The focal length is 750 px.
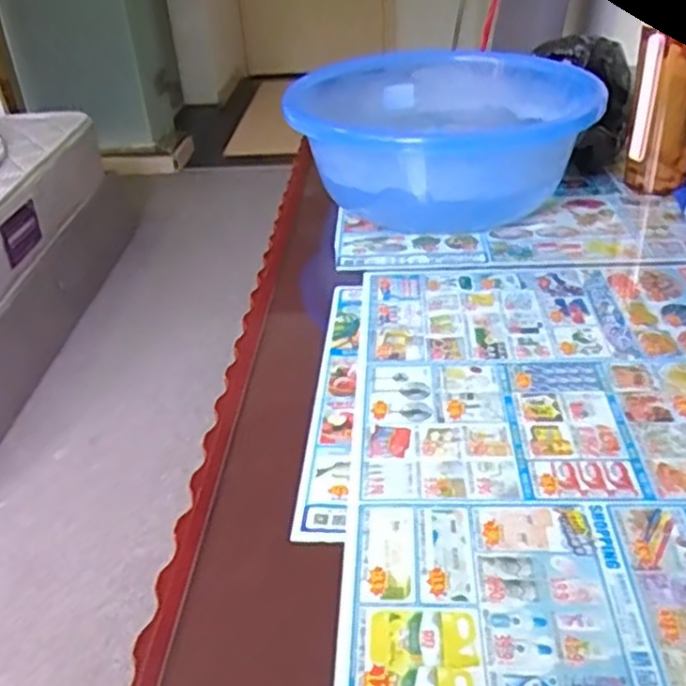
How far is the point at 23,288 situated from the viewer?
6.803 feet

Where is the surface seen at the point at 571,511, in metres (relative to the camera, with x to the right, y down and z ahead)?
(0.131, 0.097, 0.431)

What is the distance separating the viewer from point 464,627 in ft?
1.223

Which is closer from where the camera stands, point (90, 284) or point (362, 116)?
point (362, 116)

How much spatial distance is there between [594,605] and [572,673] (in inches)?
1.62

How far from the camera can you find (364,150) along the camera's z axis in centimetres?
74.4

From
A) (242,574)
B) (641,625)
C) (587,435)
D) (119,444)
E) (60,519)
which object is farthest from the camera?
(119,444)

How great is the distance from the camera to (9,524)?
1.539m

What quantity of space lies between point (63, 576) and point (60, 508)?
0.631ft

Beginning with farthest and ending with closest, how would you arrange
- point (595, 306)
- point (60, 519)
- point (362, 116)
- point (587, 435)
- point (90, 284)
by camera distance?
1. point (90, 284)
2. point (60, 519)
3. point (362, 116)
4. point (595, 306)
5. point (587, 435)

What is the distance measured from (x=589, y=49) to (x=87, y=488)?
4.183ft

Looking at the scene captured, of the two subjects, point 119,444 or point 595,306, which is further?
point 119,444

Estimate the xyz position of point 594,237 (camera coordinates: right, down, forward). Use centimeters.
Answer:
(24.7, -10.3, 73.5)

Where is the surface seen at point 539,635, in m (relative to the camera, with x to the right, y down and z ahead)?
(0.096, 0.143, 0.366)

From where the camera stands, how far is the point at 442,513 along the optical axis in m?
0.435

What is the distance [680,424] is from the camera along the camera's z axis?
490 millimetres

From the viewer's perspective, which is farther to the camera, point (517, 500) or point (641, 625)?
point (517, 500)

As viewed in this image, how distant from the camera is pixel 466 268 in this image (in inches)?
27.29

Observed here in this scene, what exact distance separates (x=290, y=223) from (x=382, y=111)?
8.76 inches

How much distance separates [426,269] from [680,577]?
37.5cm

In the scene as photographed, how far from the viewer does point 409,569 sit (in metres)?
0.404

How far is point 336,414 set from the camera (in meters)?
0.519

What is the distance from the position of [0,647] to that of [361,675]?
46.10 inches
